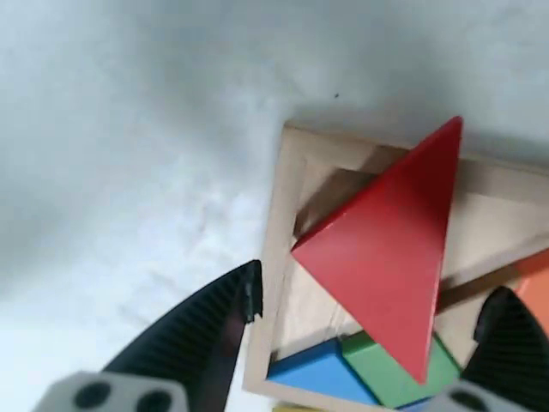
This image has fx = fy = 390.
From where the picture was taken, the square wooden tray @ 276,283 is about 142 millimeters away.
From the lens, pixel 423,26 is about 103 millimeters away.
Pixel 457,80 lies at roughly 109 millimeters from the camera.
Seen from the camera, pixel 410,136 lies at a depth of 118 millimeters.
